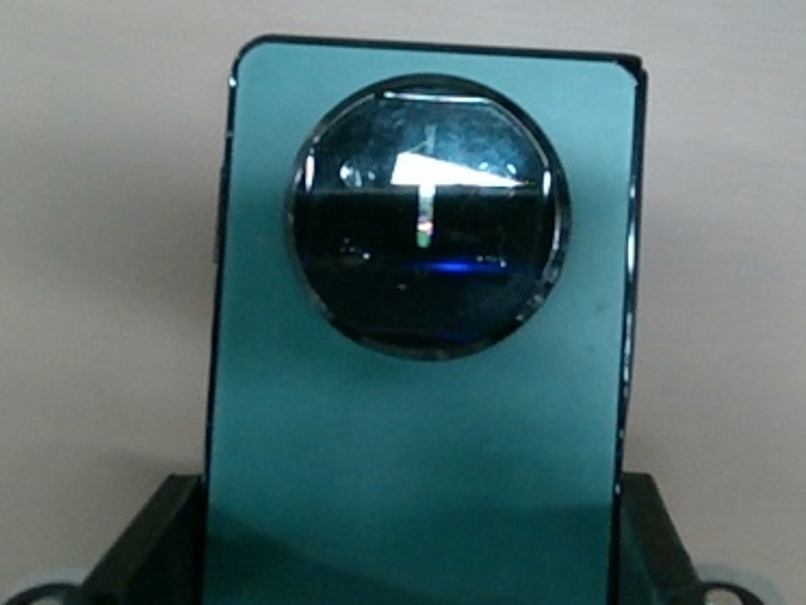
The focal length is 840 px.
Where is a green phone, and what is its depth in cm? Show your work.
Location: (432, 202)
Edges: (213, 366), (626, 389)
Apparent size = √((626 - 213)² + (389 - 366)²) = 414 px
Actual size ≈ 6.8 cm
Distance from the camera = focal length × actual size / apparent size = 840 × 6.8 / 414 = 13.8 cm
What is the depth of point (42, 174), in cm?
19.1
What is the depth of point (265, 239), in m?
0.138
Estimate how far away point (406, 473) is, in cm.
13.6
